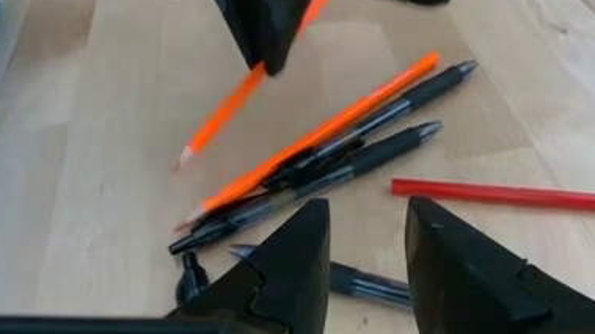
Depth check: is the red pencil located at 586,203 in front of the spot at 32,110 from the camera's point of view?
yes

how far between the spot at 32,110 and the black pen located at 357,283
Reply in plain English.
Straight-line distance, the spot at 32,110 to the black pen located at 357,283: 207 mm.

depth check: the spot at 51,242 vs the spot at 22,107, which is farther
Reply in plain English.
Measured from the camera, the farther of the spot at 51,242 and the spot at 22,107 is the spot at 22,107.

